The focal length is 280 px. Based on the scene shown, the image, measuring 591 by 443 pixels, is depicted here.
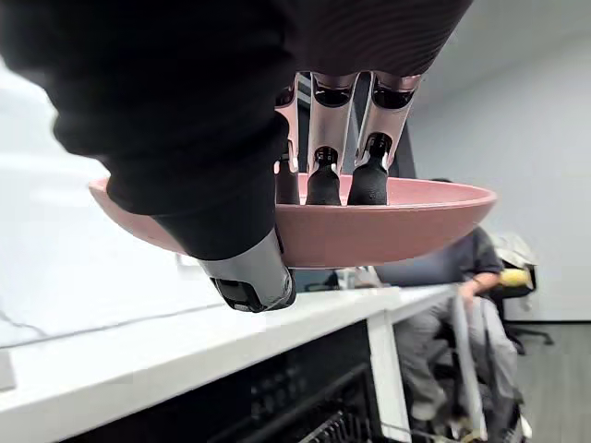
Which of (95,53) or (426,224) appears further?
(426,224)

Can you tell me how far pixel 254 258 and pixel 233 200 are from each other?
0.090ft

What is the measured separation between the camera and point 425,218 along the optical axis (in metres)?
0.11

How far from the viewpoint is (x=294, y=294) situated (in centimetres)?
14.9

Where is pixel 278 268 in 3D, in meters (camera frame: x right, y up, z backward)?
(-0.003, -0.014, -0.104)

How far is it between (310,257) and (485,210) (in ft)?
0.31

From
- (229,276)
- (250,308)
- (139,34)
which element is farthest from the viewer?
(250,308)

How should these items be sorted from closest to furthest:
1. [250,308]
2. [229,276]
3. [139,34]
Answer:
1. [139,34]
2. [229,276]
3. [250,308]

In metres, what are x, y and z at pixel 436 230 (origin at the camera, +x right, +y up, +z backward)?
(0.062, 0.001, -0.117)

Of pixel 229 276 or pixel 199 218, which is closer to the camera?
pixel 199 218

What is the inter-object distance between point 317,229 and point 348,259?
25 millimetres

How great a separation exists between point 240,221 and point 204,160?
20mm

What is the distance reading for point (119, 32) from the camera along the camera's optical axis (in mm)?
36

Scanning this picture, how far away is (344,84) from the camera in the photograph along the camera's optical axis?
10.4cm

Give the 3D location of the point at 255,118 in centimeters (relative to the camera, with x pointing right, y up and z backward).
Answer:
(-0.7, 2.3, -5.8)

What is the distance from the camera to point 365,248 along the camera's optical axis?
0.377ft

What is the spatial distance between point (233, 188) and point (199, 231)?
0.046ft

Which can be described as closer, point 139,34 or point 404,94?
point 139,34

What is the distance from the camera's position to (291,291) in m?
0.14

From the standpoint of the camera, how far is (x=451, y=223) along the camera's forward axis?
0.391 ft

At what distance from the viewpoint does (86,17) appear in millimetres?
34

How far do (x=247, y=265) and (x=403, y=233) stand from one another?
0.07 m

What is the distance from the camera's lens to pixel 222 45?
0.04 meters
